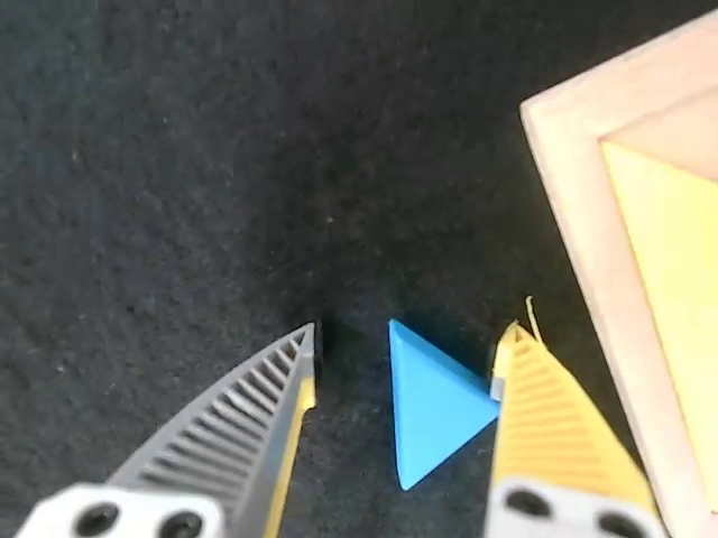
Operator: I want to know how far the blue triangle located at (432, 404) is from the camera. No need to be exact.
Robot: 0.11 meters
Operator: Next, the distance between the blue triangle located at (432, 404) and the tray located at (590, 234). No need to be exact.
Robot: 0.05 meters
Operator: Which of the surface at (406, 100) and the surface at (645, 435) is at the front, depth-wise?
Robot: the surface at (406, 100)
